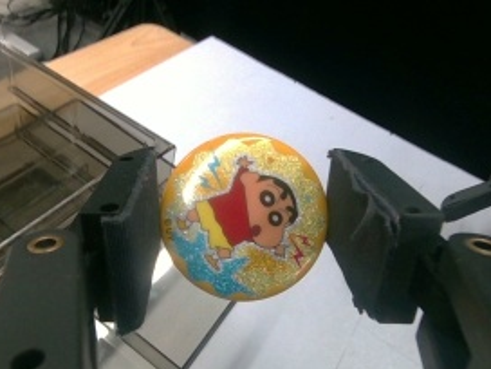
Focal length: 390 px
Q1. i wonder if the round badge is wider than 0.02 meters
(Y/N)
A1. Y

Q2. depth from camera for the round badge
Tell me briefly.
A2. Roughly 0.093 meters from the viewpoint.

